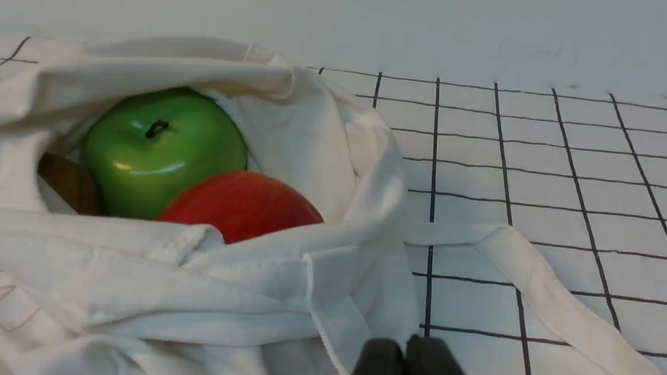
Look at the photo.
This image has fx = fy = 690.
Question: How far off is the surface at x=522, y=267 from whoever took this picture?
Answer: 0.375 m

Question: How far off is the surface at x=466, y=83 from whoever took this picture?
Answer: 0.575 m

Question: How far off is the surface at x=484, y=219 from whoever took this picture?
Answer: 0.422 m

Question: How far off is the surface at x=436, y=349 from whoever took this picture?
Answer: 0.109 m

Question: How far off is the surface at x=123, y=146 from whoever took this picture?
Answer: 0.343 m

